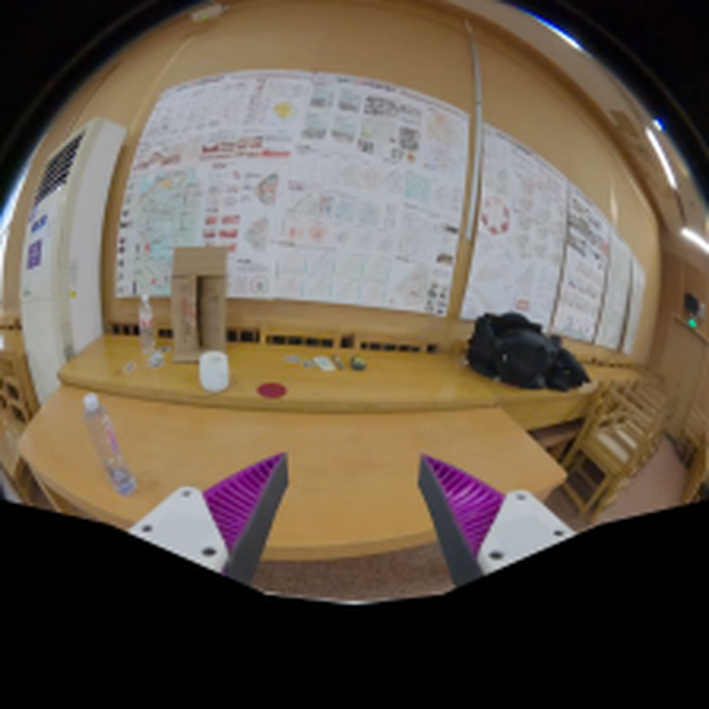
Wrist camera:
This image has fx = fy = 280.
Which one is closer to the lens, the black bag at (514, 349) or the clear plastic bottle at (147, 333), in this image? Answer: The clear plastic bottle is the nearer one.
